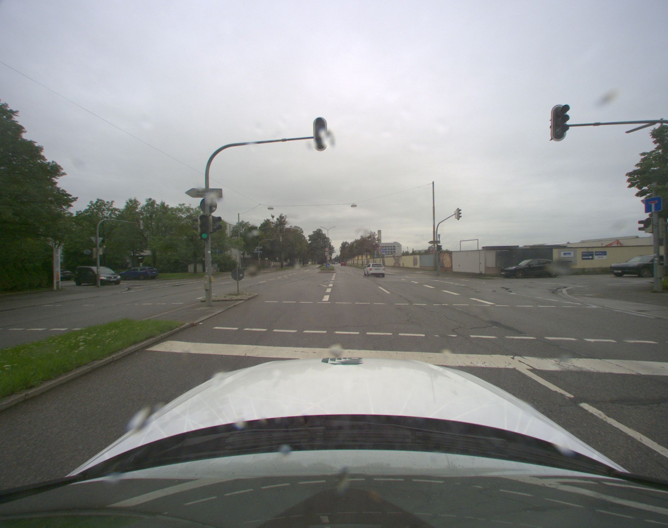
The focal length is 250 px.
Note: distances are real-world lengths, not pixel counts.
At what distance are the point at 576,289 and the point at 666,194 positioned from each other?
5033 millimetres

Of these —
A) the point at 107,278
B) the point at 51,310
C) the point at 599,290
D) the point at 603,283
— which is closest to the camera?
the point at 51,310

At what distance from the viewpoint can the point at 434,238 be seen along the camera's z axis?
104 feet

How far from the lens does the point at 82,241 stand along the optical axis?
112ft

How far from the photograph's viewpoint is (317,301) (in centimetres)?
962

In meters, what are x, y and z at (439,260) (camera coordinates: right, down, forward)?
(12.67, -0.27, 31.49)

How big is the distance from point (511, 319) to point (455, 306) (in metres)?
1.94

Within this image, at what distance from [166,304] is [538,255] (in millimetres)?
30462

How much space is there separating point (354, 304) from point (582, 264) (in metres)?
28.3

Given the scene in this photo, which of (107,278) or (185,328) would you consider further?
(107,278)

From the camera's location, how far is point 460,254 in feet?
86.4

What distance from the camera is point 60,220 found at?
15299mm

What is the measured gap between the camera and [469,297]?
1071cm

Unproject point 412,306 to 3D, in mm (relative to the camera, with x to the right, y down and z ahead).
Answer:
(2520, 1490, 8506)

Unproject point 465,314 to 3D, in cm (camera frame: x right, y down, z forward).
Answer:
(364, 148, 716)

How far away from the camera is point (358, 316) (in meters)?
7.09

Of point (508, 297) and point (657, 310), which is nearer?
point (657, 310)

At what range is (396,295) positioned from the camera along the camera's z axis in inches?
451

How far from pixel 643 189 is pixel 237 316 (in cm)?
1869

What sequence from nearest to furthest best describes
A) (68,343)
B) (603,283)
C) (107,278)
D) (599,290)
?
(68,343), (599,290), (603,283), (107,278)

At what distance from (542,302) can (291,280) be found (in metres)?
17.0

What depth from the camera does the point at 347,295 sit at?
1126cm

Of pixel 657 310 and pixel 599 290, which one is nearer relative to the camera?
pixel 657 310
